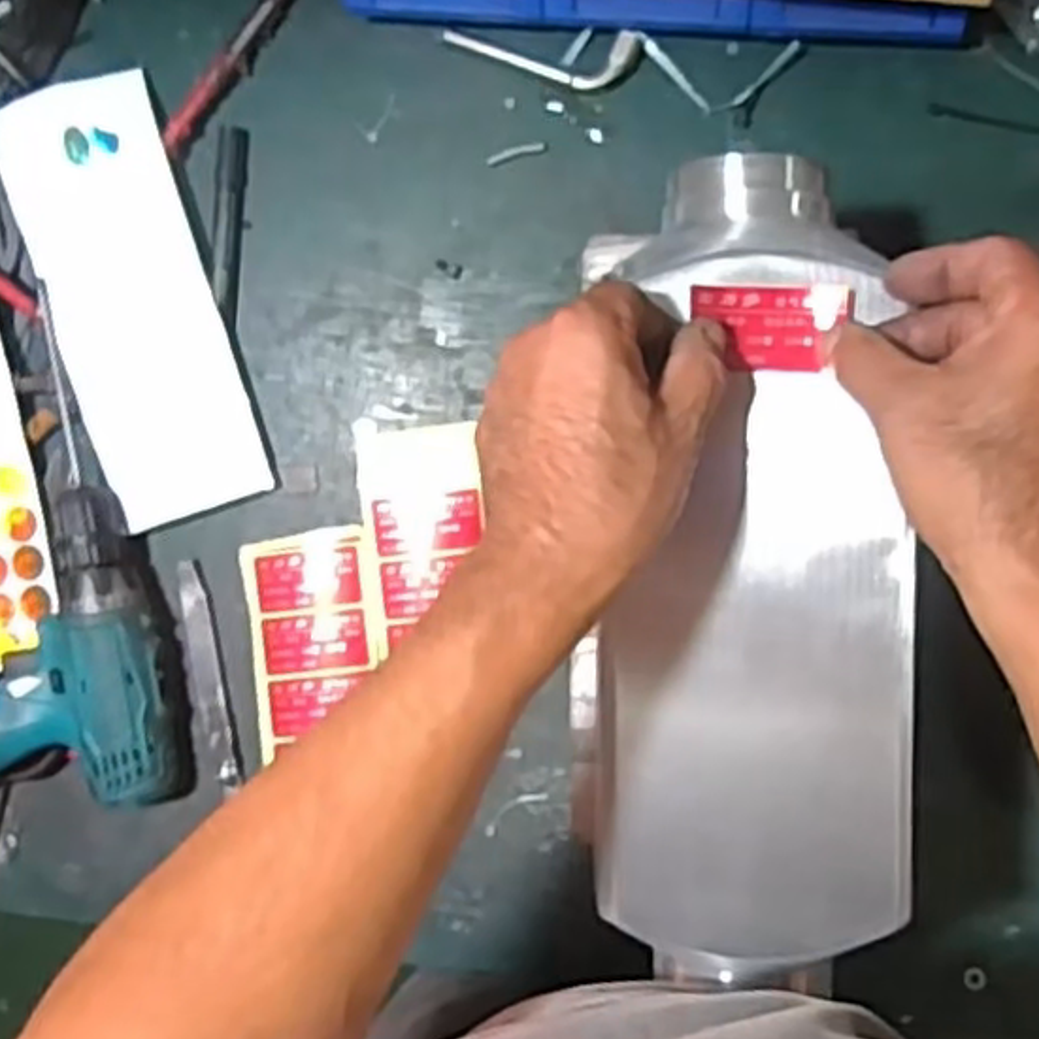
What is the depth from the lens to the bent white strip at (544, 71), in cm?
67.3
